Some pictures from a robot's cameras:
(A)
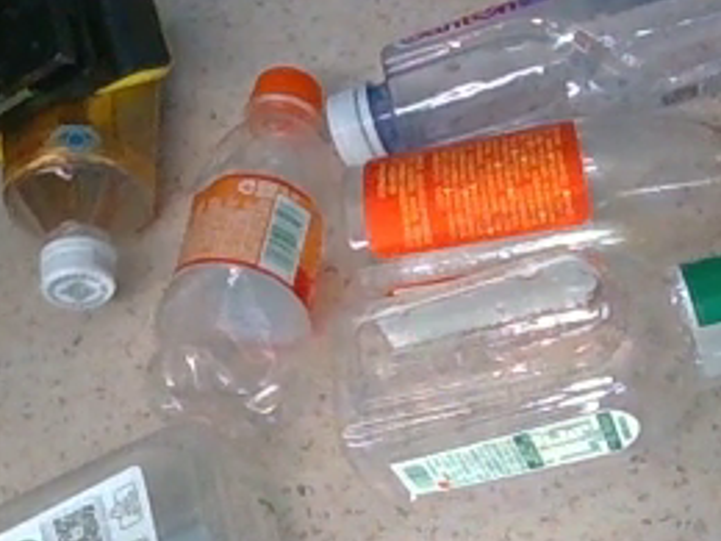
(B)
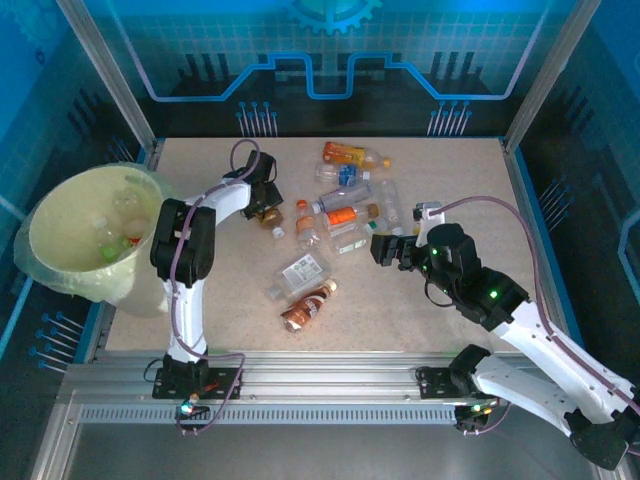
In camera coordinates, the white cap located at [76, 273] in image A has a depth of 0.45 meters.
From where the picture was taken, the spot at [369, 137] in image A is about 0.43 meters away.
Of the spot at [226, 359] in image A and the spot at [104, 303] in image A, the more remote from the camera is the spot at [104, 303] in image A.
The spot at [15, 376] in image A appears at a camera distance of 0.48 meters.
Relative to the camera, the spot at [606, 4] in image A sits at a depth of 0.40 meters.
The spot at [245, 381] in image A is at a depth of 0.38 meters.
